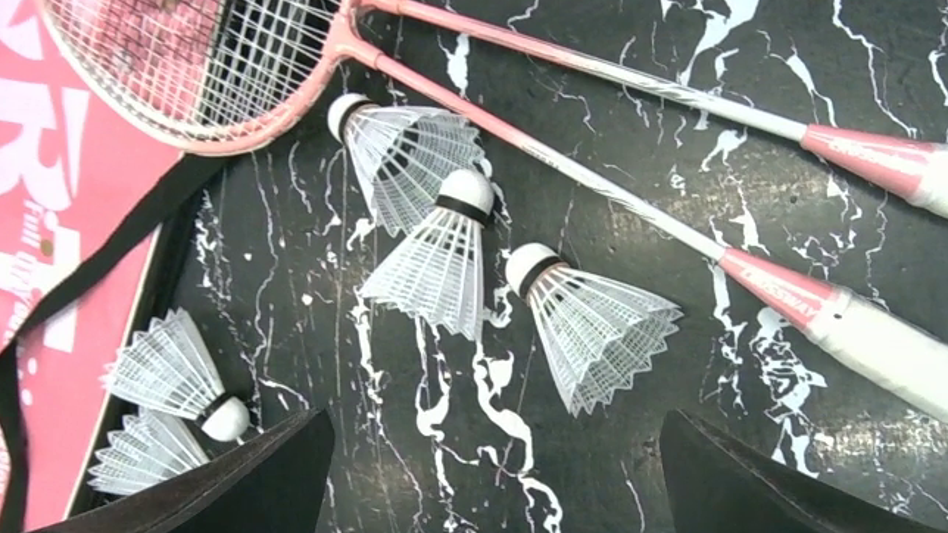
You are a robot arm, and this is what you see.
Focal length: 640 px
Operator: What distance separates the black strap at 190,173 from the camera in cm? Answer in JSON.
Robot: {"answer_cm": 37.4}
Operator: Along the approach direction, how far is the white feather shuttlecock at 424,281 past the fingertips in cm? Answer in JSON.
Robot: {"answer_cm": 12.2}
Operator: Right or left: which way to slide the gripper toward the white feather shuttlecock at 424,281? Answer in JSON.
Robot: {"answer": "left"}
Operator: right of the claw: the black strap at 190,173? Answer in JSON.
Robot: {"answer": false}
